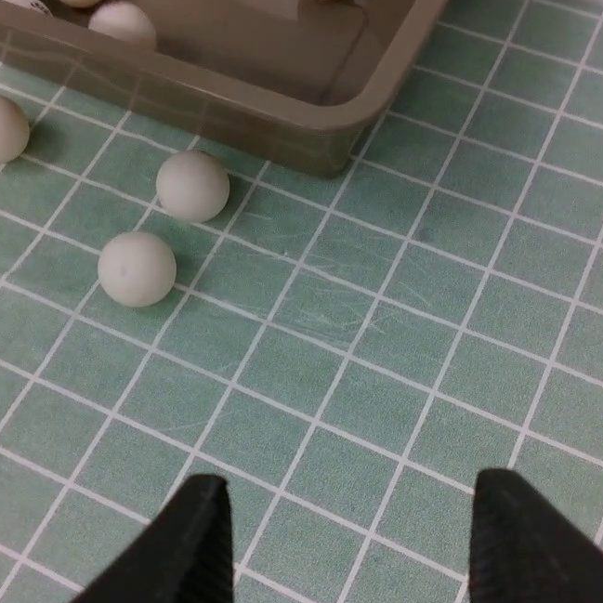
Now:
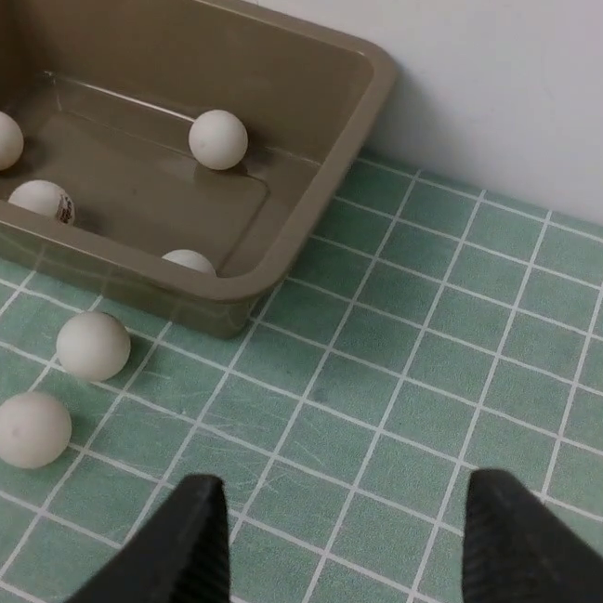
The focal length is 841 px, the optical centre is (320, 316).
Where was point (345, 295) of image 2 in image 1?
[451, 130]
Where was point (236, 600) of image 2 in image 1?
[344, 435]
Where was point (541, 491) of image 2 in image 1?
out of view
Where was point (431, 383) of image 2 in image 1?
[545, 221]
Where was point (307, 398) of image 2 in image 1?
[411, 238]
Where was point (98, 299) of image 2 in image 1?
[195, 139]
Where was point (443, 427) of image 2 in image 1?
[557, 267]
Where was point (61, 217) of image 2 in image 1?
[153, 46]
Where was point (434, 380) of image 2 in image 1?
[548, 217]
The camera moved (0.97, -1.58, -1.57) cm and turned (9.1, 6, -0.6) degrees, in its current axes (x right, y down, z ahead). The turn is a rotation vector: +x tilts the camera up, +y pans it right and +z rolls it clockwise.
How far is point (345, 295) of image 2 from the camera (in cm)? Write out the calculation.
In image 1: (451, 130)
Lens distortion: small
Corrected for the turn = (451, 130) rotated by (-9.1, -6, 0.6) degrees = (361, 269)
Shift in y = 269 - 295 = -26 px
Pixels from centre = 269 - 316 = -47 px
Depth = (focal length · move down - pixels from centre · move ahead) / shift = (841 · (-1.58) - (-47) · (-1.57)) / (-26) = (-1328.78 - 73.79) / (-26) = -1402.57 / (-26) = 53.9 cm
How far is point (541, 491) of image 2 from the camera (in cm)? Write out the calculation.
In image 1: out of view, so can't triangulate
Depth by eye ≈ 46.4 cm
